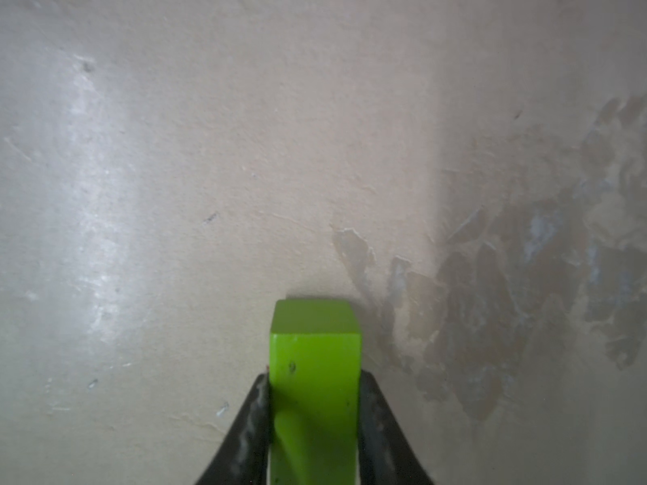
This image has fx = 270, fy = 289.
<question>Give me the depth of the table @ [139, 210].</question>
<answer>10.4 centimeters</answer>
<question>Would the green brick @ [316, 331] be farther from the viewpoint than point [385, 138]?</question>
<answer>nope</answer>
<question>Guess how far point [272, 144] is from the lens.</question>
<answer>10.9 centimeters</answer>
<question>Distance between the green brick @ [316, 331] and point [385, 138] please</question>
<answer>7.9 centimeters</answer>
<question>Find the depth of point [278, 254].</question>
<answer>11.5 centimeters</answer>
